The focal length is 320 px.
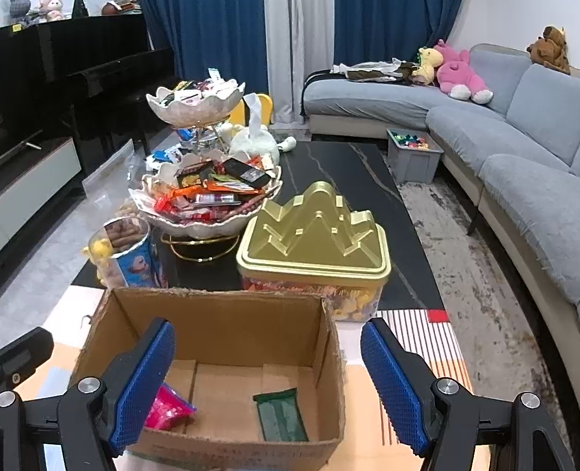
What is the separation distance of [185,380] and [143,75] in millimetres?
2162

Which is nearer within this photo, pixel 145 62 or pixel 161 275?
pixel 161 275

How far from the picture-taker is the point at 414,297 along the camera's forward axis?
501 millimetres

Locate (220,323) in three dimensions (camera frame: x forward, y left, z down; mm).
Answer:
(330, 75, 96)

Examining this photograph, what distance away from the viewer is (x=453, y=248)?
121.9cm

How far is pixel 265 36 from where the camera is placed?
214.8 cm

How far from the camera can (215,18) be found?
2.024m

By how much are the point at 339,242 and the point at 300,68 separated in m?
2.307

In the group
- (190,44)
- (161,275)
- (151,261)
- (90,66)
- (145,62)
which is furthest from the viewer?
(190,44)

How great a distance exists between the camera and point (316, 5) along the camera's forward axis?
202.1 cm

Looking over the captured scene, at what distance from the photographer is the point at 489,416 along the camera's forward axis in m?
0.068

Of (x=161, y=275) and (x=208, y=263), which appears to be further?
(x=208, y=263)

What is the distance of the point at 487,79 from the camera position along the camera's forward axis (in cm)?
175.0

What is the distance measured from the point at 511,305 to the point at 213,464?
1.136 meters

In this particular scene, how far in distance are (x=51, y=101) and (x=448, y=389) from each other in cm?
200.7

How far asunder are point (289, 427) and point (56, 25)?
6.891ft

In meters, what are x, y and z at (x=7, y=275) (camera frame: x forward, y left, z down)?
(1.011, 1.293, 0.188)

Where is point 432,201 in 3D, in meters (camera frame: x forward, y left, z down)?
(1.519, -0.743, -0.174)

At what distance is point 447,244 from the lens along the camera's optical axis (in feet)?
4.084

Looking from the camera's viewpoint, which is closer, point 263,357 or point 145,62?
point 263,357

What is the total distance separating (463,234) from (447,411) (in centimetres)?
144.0

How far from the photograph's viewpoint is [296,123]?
2.465m

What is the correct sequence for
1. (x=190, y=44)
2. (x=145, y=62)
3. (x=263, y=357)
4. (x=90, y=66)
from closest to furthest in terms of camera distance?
1. (x=263, y=357)
2. (x=90, y=66)
3. (x=145, y=62)
4. (x=190, y=44)
